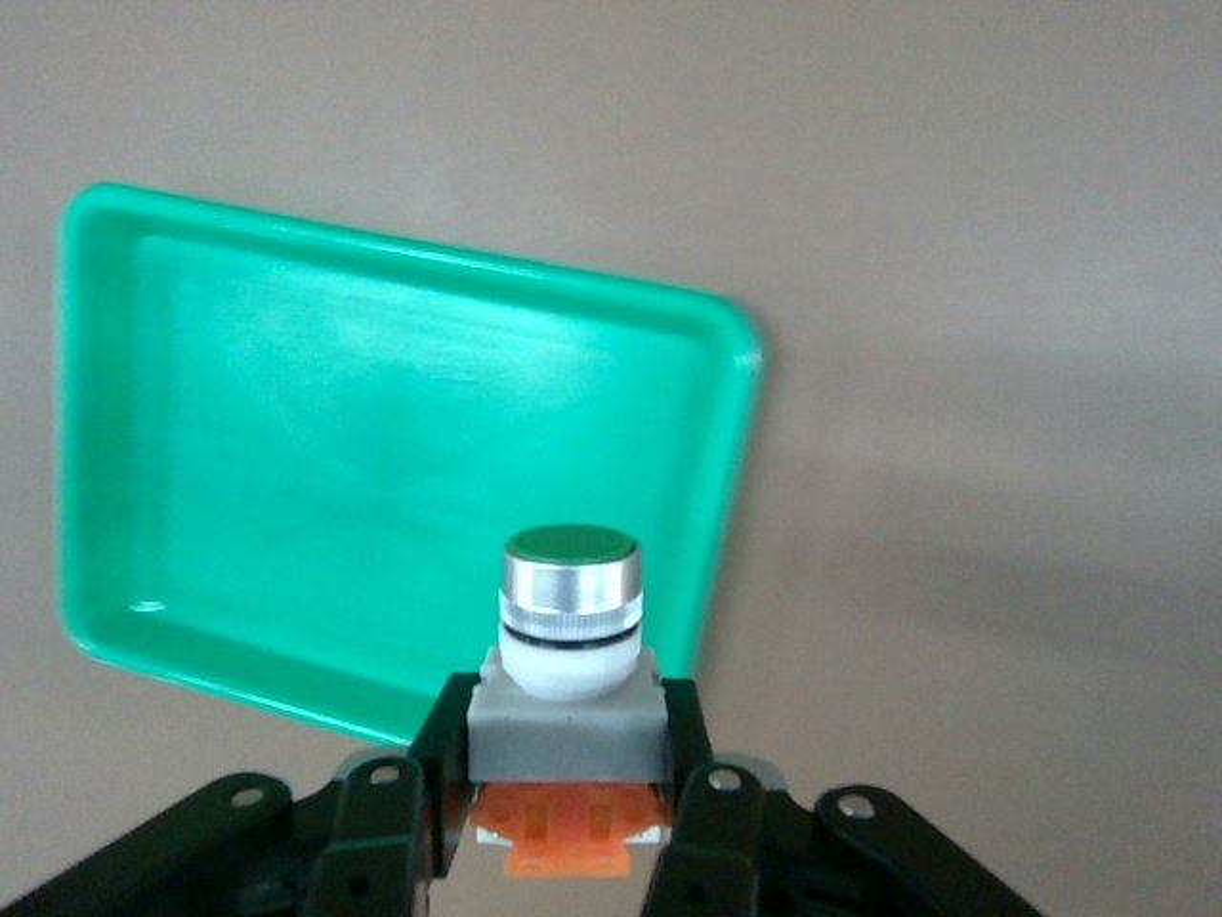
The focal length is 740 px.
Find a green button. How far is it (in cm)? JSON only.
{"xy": [575, 545], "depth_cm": 14.3}
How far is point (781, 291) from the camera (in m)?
0.322
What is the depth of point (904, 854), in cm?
9.8
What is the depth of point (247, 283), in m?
0.366
